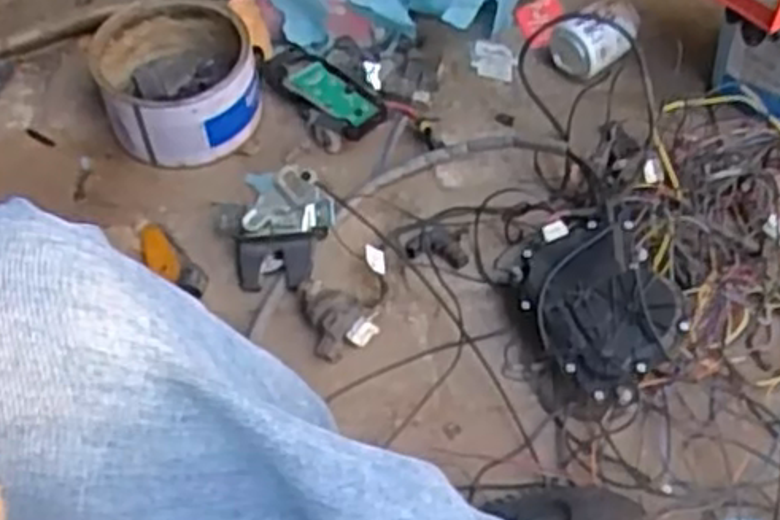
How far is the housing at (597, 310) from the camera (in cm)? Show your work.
Edge pixels: (544, 226), (659, 371)
Actual span ~ 15.6 cm
Apparent span = sqrt((659 - 544)**2 + (371 - 226)**2) = 185 px
Focal length ~ 1010 px
Distance from the camera = focal length * actual span / apparent span = 1010 * 15.6 / 185 = 85.2 cm
